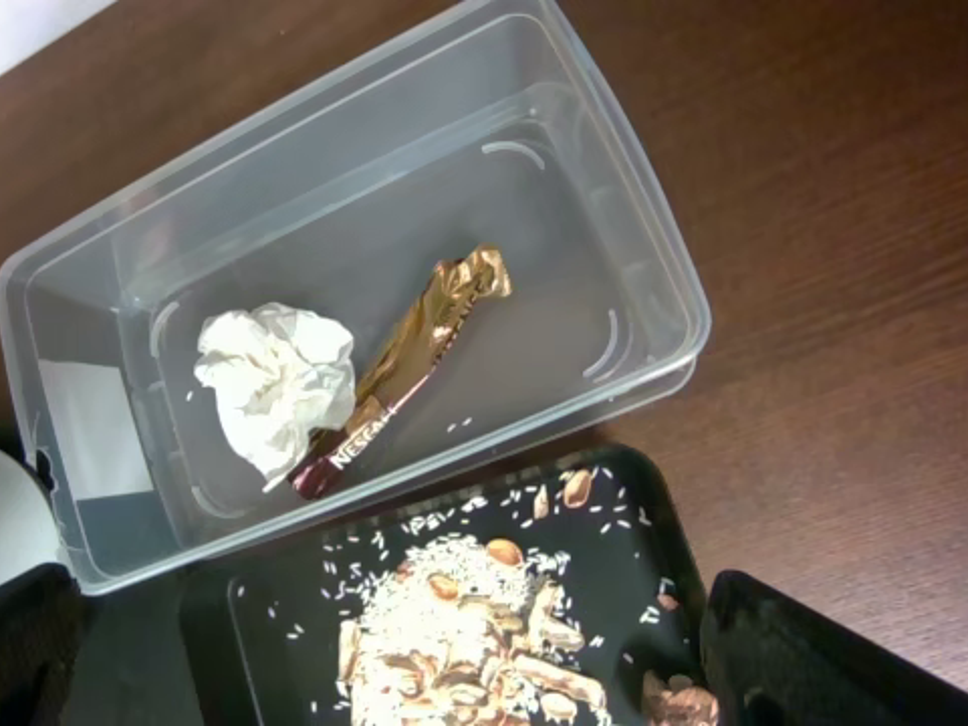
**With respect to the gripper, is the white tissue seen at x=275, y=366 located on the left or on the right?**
left

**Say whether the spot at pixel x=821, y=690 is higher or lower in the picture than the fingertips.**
lower

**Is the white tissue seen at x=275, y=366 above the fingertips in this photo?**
yes

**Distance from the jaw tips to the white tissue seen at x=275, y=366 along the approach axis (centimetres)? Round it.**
approximately 25cm

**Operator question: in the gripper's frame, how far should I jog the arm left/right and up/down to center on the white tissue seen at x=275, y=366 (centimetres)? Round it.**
left: 6cm; down: 8cm

